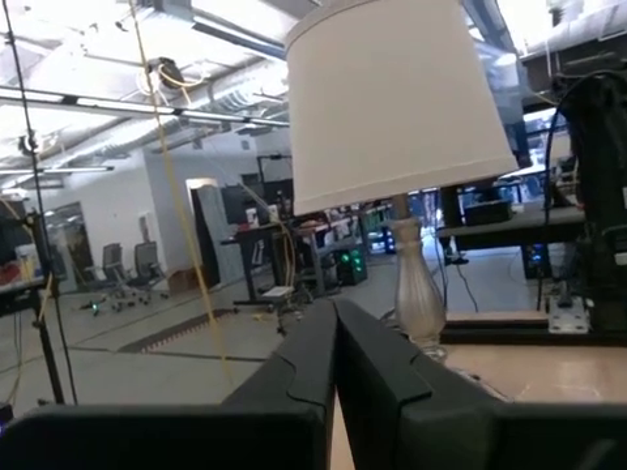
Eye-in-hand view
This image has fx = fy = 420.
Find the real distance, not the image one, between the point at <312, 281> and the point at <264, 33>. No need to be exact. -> 276 centimetres
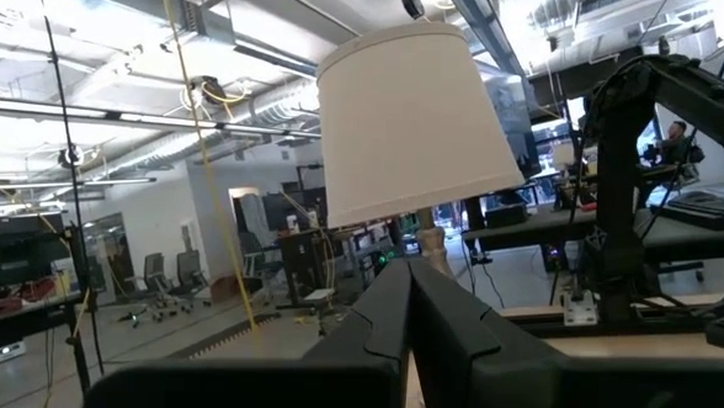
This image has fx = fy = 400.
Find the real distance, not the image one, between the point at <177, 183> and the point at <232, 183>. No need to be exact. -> 79 centimetres
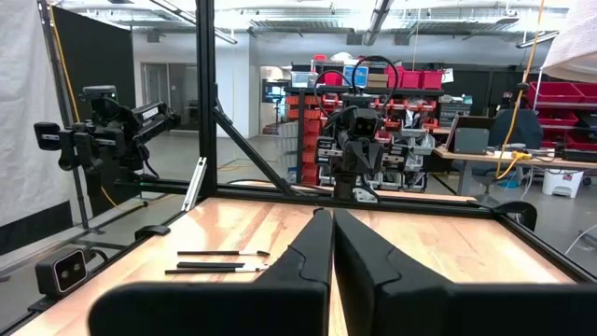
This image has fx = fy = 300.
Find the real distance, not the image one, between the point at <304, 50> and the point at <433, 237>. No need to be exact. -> 495 centimetres
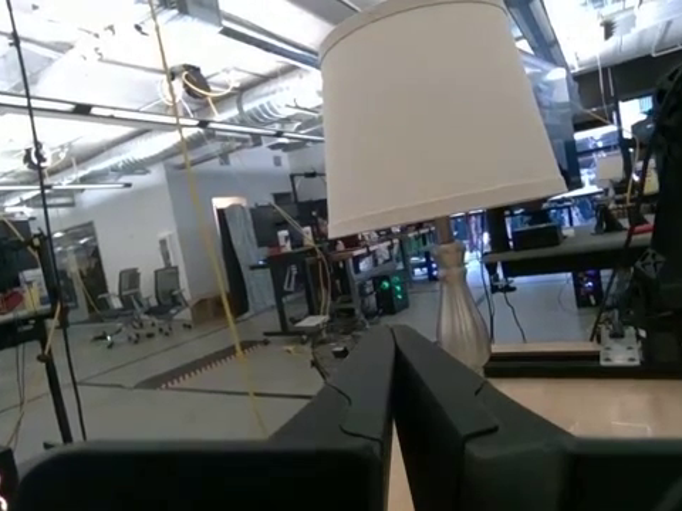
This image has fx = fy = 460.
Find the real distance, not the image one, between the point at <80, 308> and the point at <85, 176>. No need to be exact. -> 160 centimetres
